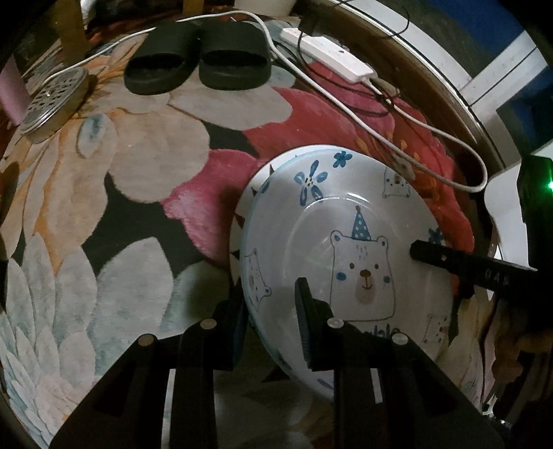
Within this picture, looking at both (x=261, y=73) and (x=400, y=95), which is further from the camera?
(x=400, y=95)

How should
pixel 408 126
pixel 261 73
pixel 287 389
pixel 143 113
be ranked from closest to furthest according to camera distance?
1. pixel 287 389
2. pixel 143 113
3. pixel 261 73
4. pixel 408 126

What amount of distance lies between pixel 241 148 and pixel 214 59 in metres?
0.142

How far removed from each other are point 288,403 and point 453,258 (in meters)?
0.184

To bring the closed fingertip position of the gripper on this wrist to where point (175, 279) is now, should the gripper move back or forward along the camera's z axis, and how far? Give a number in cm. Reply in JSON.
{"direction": "forward", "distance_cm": 2.1}

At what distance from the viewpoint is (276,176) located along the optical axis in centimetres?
12.4

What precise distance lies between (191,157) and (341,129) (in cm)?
18.4

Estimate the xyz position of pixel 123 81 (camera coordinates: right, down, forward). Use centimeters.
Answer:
(-21.6, -21.1, 18.6)

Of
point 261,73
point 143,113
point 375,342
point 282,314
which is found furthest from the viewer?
point 261,73

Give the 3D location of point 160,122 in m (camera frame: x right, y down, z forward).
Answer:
(-0.123, -0.116, 0.184)

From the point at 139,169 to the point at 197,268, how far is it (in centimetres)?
11.0

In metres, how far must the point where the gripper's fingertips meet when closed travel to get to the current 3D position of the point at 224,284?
0.050

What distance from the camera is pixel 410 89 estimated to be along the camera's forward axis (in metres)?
0.335

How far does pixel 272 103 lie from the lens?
0.226 metres

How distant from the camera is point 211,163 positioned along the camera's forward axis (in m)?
0.185

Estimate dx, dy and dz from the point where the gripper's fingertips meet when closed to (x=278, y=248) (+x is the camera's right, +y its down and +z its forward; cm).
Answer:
(0.2, -2.3, 0.5)

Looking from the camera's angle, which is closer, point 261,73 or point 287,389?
point 287,389

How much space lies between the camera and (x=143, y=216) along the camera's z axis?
15.6cm

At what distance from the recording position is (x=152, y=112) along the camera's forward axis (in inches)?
7.25

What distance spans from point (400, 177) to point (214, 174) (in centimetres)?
16.7

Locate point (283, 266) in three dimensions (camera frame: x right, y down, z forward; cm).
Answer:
(0.5, 2.3, 13.7)

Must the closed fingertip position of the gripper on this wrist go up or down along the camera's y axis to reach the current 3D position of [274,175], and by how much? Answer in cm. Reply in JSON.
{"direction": "up", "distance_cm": 6.7}

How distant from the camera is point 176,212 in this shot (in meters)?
0.165

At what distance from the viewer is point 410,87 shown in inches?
13.12

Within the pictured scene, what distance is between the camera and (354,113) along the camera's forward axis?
0.858ft

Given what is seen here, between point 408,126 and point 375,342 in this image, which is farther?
point 408,126

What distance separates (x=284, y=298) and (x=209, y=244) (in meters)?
0.076
